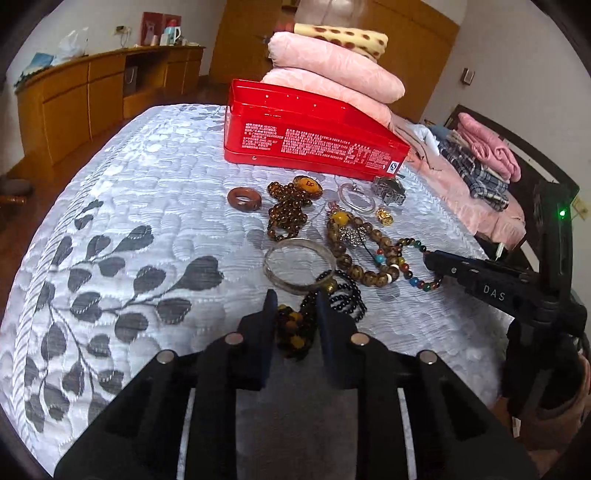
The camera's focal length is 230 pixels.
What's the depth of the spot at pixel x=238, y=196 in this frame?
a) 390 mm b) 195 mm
b) 195 mm
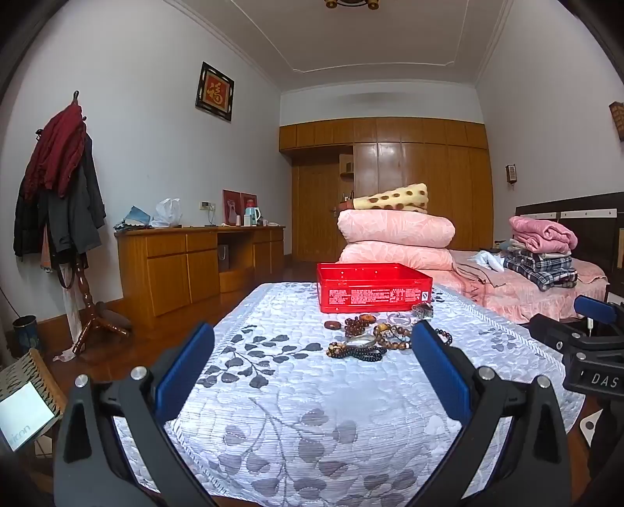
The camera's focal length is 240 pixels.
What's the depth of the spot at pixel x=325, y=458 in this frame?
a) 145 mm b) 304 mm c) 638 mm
a) 145 mm
